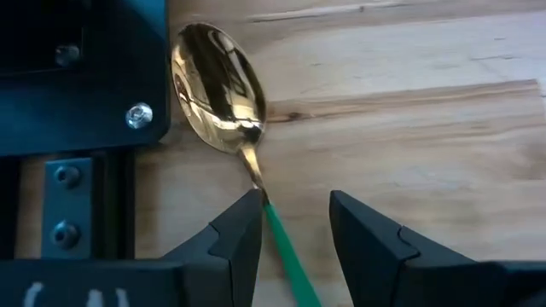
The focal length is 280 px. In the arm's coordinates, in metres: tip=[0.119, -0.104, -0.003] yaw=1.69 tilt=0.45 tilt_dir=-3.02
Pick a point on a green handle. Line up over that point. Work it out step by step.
Green handle: pixel (286, 251)
Spot straight below the gripper: (298, 202)
Gap right in the picture ≈ -0.006 m
Gap up in the picture ≈ -0.021 m
Picture right, in the arm's axes = (cos(yaw), sin(yaw)) = (cos(1.69), sin(1.69)) = (-0.119, 0.993)
Picture up, in the arm's axes = (-sin(yaw), cos(yaw)) = (-0.993, -0.119)
Move = gap right × picture right + gap up × picture up = -0.006 × (-0.119, 0.993) + (-0.021) × (-0.993, -0.119) = (0.022, -0.003) m
Target = tip + move = (0.119, -0.104) + (0.022, -0.003) = (0.141, -0.107) m
Length of the move = √(0.022² + (-0.003)²) = 0.022 m
Lined up to begin with (within 0.02 m)? 0.022 ≥ 0.02, so no
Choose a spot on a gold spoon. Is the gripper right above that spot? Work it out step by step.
Gold spoon: pixel (217, 94)
Spot straight below the gripper: (298, 202)
Gap right in the picture ≈ -0.034 m
Gap up in the picture ≈ 0.045 m
Picture right, in the arm's axes = (cos(yaw), sin(yaw)) = (cos(1.69), sin(1.69)) = (-0.119, 0.993)
Picture up, in the arm's axes = (-sin(yaw), cos(yaw)) = (-0.993, -0.119)
Move = gap right × picture right + gap up × picture up = -0.034 × (-0.119, 0.993) + 0.045 × (-0.993, -0.119) = (-0.041, -0.039) m
Target = tip + move = (0.119, -0.104) + (-0.041, -0.039) = (0.078, -0.143) m
Length of the move = √((-0.041)² + (-0.039)²) = 0.057 m
Lined up (within 0.02 m)? 0.057 ≥ 0.02, so no
